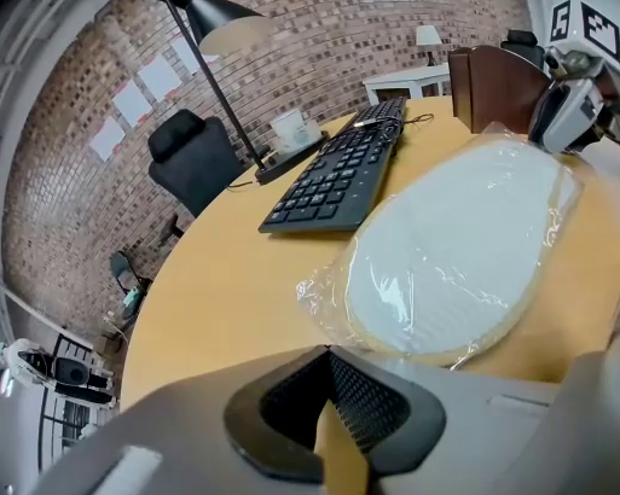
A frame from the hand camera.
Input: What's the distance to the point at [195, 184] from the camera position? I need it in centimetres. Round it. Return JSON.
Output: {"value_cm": 98}
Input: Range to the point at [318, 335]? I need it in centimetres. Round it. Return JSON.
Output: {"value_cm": 12}
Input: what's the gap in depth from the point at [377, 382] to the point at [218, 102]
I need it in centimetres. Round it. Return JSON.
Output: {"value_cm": 97}
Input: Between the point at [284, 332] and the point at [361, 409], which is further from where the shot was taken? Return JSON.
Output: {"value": "point at [284, 332]"}
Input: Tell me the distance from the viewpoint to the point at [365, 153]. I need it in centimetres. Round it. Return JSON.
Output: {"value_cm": 20}
